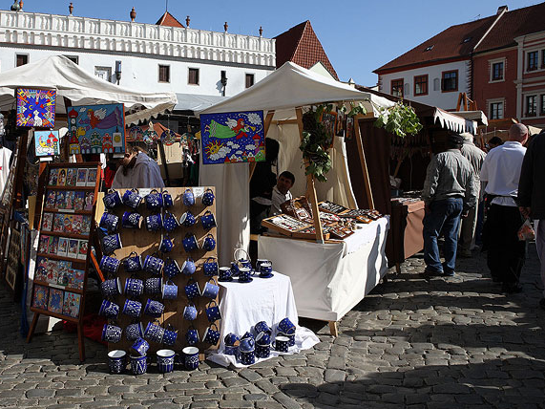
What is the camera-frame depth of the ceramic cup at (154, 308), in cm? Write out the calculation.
Edge pixels: (144, 306), (163, 311)
Physical size parallel to the image plane ≈ 15.6 cm
Apparent size = √((163 - 144)² + (311 - 306)²) = 20 px
Focal length ≈ 500 px
Depth = focal length × physical size / apparent size = 500 × 15.6 / 20 = 390.0 cm
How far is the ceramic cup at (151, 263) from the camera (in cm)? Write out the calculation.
Edge pixels: (143, 262), (163, 267)
Physical size parallel to the image plane ≈ 16.3 cm
Apparent size = √((163 - 143)² + (267 - 262)²) = 21 px
Depth = focal length × physical size / apparent size = 500 × 16.3 / 21 = 388.1 cm
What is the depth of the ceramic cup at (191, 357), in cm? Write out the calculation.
Edge pixels: (190, 346), (190, 370)
Physical size parallel to the image plane ≈ 18.5 cm
Apparent size = 370 - 346 = 24 px
Depth = focal length × physical size / apparent size = 500 × 18.5 / 24 = 385.4 cm
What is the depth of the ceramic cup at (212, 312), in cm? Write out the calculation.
Edge pixels: (212, 301), (212, 323)
Physical size parallel to the image plane ≈ 17.3 cm
Apparent size = 323 - 301 = 22 px
Depth = focal length × physical size / apparent size = 500 × 17.3 / 22 = 393.2 cm
